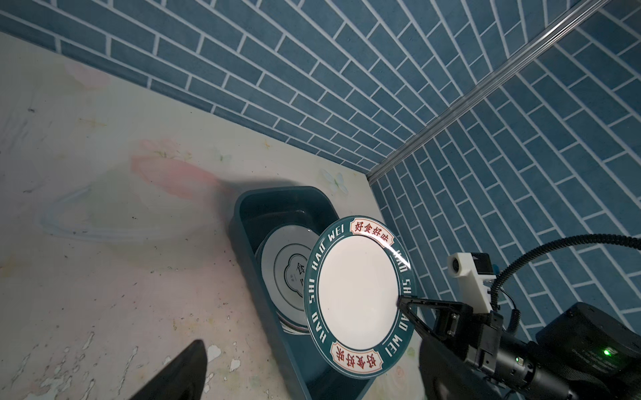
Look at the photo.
Q: To put the teal lettered-rim plate at pixel 361,364 at the top plate at pixel 359,274, which way in the frame must it move? Answer with up or down.
A: up
Q: Looking at this image, is the gripper to the left of the teal lettered-rim plate at pixel 361,364? Write 1 for yes and 0 for no.
A: 1
Q: Hey, are your fingertips off to the right of the top plate at pixel 359,274? Write 1 for yes and 0 for no.
A: 0
Q: Will moving the gripper forward by 0.1 m overshoot the top plate at pixel 359,274 at the fingertips? Write 1 for yes and 0 for no.
A: 0
